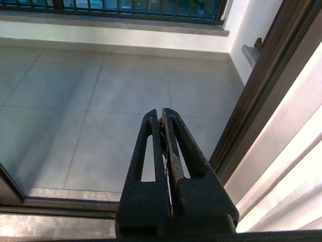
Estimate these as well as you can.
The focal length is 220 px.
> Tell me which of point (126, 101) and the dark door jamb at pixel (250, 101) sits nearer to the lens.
The dark door jamb at pixel (250, 101) is closer to the camera.
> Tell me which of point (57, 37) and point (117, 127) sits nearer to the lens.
Point (117, 127) is closer to the camera.
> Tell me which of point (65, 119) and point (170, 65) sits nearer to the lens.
Point (65, 119) is closer to the camera.
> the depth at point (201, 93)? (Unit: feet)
Maybe 5.6 feet.
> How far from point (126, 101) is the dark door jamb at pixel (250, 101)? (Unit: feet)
Looks like 3.7 feet.
